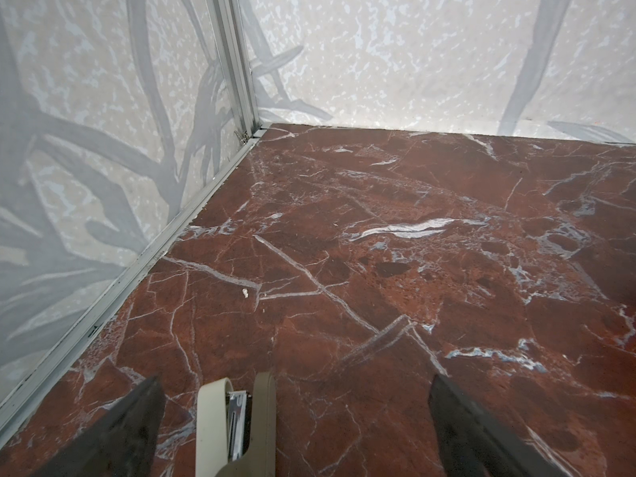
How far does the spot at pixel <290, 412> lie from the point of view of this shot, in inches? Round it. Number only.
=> 6
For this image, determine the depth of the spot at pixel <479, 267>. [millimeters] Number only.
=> 227
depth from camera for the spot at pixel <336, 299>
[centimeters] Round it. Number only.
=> 21
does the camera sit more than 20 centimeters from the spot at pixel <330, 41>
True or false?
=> True
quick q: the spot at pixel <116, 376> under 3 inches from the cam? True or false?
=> False
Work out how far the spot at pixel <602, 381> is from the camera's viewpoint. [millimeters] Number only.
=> 171
